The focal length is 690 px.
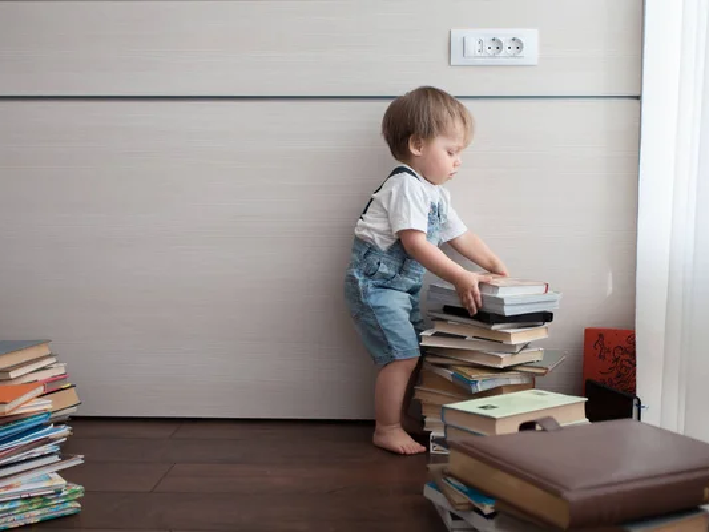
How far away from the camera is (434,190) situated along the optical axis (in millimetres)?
1703

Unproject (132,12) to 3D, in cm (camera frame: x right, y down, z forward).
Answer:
(-57, -65, 178)

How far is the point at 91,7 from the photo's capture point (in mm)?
1782

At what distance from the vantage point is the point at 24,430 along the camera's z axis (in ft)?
3.98

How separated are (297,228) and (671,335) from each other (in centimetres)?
91

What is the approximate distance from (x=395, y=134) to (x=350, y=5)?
368 mm

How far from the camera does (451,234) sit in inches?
68.6

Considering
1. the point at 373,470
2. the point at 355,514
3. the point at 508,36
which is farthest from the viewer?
the point at 508,36

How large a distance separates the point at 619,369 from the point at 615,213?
0.39 m

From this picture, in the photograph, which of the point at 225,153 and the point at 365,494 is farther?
the point at 225,153

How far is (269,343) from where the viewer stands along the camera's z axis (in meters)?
1.81

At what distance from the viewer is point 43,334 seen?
184 cm

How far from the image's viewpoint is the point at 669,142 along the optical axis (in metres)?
1.60

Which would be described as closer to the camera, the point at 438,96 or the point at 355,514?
the point at 355,514

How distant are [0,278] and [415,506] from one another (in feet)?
4.16

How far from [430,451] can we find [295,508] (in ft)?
1.44

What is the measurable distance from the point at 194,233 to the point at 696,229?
1.18 meters

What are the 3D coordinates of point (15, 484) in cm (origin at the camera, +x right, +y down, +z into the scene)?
(-58, 38, 119)

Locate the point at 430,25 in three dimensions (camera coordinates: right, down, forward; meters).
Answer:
(0.19, -0.61, 1.75)

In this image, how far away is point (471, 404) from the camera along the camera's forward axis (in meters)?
1.20

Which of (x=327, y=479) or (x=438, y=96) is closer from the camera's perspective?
(x=327, y=479)

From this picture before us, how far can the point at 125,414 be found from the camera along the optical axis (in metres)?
1.84

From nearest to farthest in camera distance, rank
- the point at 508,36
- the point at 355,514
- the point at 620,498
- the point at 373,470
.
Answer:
the point at 620,498 < the point at 355,514 < the point at 373,470 < the point at 508,36
